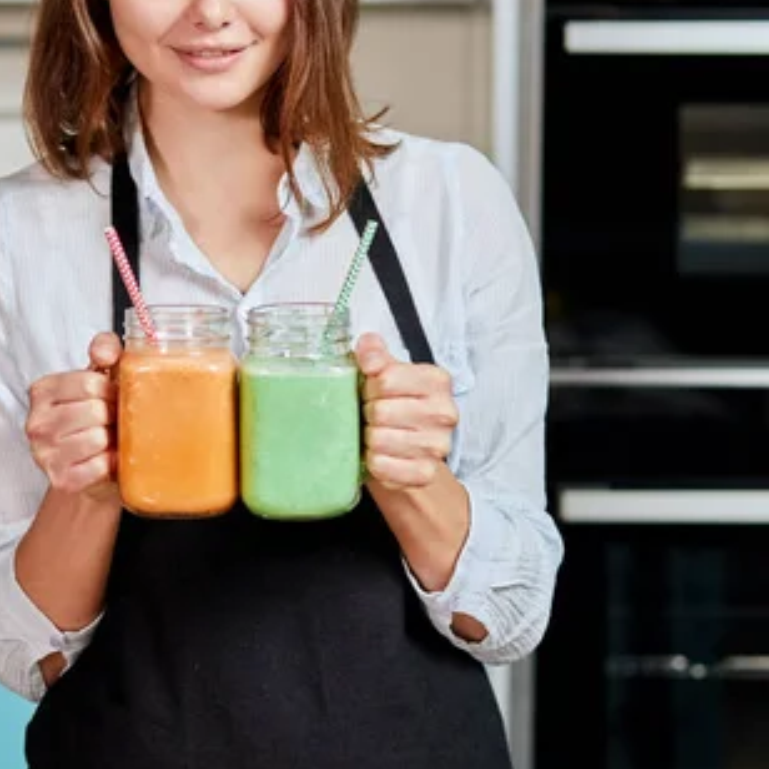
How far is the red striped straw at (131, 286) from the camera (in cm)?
196.7
